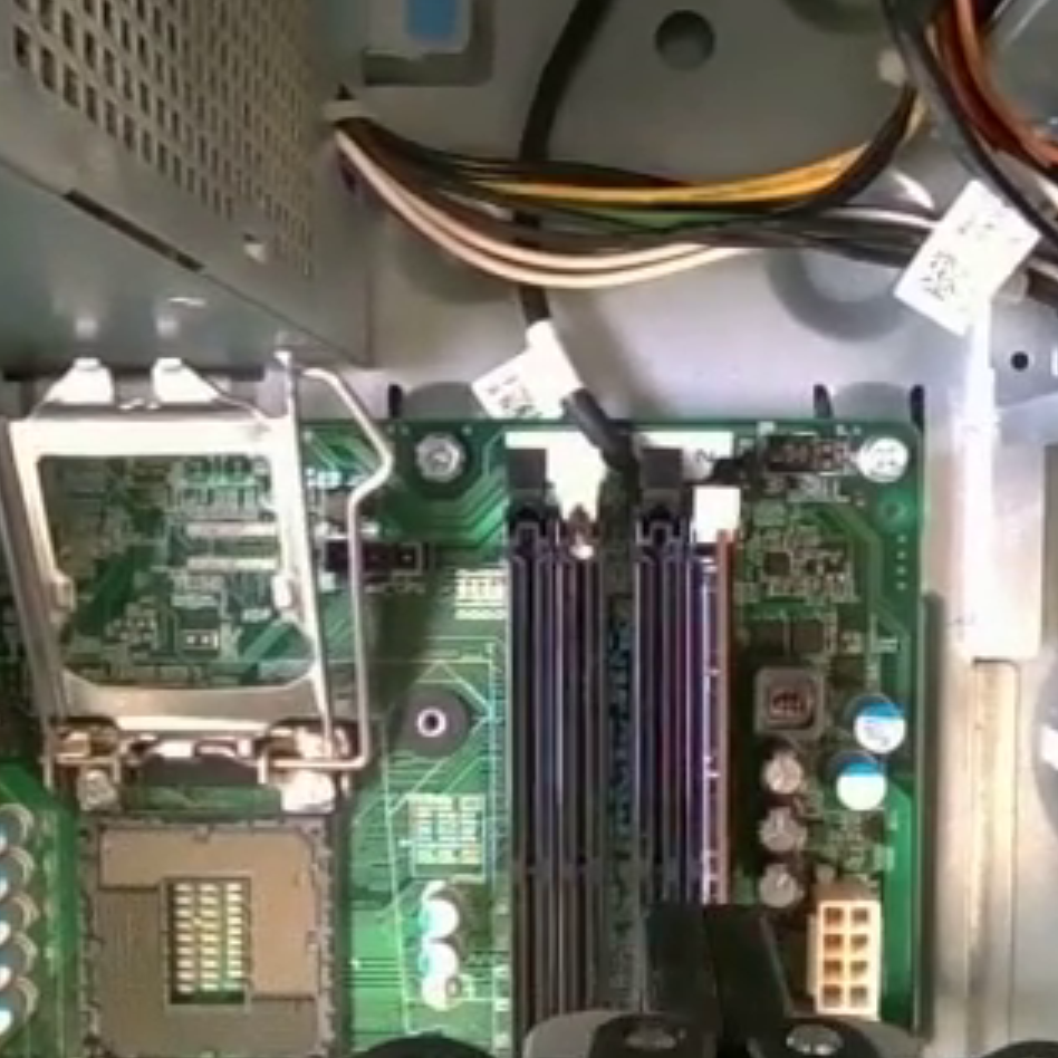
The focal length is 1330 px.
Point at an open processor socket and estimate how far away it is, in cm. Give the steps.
Position in the image: (212, 922)
Edges: (95, 942), (329, 942)
Span in pixels = 329 − 95 = 234 px
Physical span ≈ 3.9 cm
Depth = focal length × physical span ÷ span in pixels = 1330 × 3.9 ÷ 234 = 22.2 cm
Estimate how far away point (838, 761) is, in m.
0.214
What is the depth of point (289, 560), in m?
0.200
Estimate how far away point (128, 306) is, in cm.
14.9
